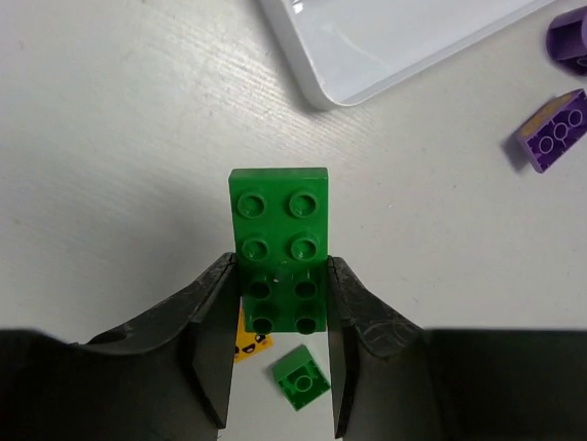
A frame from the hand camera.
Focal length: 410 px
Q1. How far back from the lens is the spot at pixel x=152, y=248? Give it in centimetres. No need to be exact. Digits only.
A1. 27

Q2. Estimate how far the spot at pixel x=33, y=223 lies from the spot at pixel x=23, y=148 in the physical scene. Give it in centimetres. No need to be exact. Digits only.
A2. 5

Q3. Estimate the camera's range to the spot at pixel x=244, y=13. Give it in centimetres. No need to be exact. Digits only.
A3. 26

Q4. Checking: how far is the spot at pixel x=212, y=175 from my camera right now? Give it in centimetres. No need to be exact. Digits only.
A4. 27

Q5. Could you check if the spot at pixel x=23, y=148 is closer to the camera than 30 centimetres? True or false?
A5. True.

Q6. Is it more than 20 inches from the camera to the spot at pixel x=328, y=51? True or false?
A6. False.

